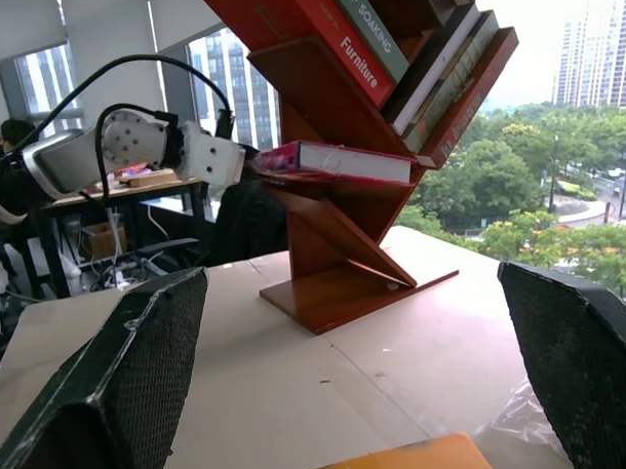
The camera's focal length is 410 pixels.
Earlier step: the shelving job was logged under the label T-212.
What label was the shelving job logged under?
T-212
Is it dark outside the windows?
No, it's daylight.
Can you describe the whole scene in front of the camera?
A reddish-brown wooden stand with slanted compartments sits on a pale tabletop, holding several books, and a robot arm reaches in from the left. Dark gripper fingers show at the left and right edges of the view. Behind are large windows looking out on green trees and tall buildings, with a cluttered desk off to the left.
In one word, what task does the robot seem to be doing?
Shelving
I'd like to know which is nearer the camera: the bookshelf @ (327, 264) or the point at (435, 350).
point at (435, 350)
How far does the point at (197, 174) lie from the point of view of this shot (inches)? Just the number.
16.9
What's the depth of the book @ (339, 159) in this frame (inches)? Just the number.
14.4
